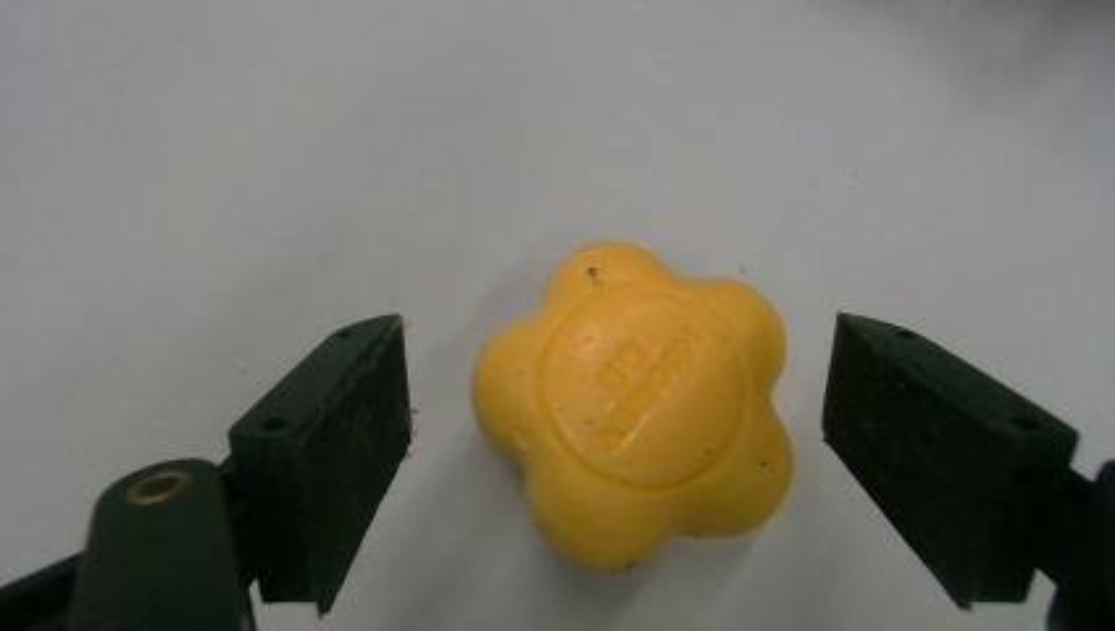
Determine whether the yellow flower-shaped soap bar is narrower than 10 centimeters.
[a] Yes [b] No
[a]
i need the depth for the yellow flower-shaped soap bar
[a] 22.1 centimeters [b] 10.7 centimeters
[b]
